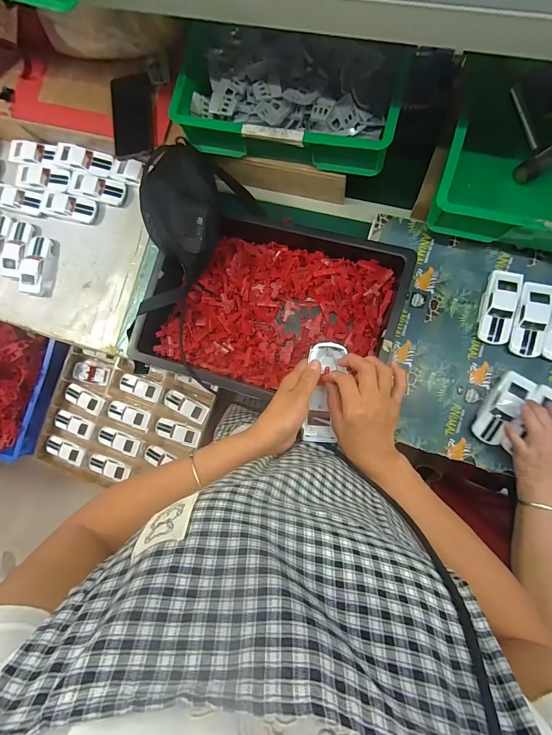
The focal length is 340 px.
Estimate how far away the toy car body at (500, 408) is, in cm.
59.5
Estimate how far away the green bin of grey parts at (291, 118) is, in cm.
55.2
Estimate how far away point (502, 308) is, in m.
0.593
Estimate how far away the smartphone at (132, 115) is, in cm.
64.4
